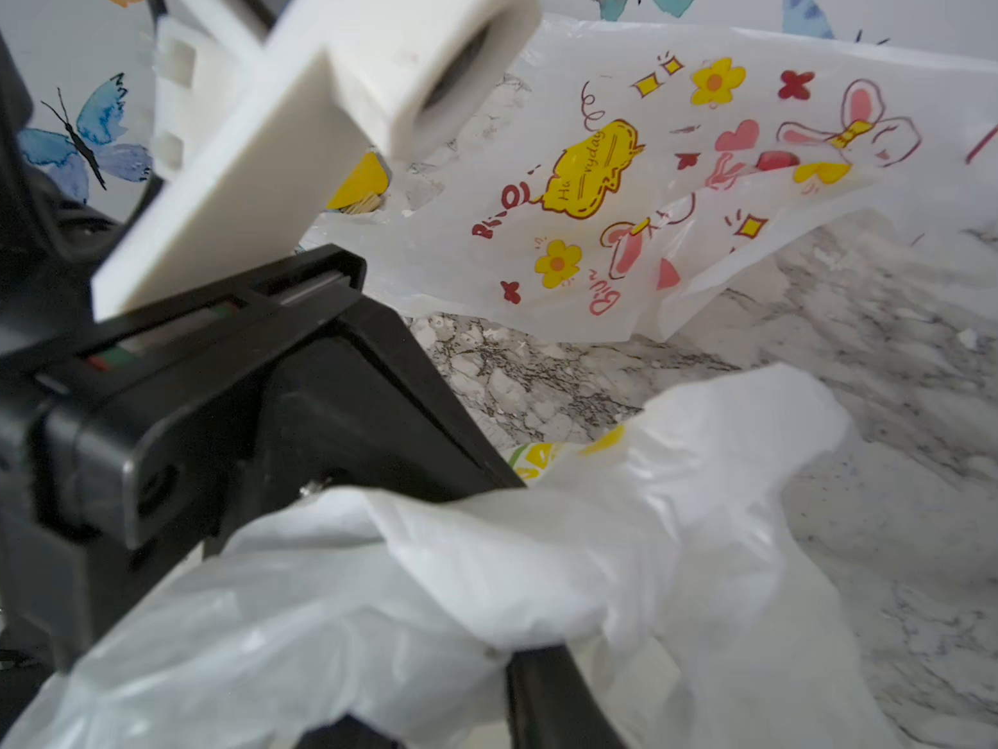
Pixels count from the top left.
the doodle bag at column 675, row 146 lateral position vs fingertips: 15.5 cm to the right
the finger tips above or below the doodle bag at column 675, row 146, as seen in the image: below
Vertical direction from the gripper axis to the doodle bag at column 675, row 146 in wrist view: up
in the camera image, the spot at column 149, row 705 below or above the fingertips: below
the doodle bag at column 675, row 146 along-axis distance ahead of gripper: 26.5 cm
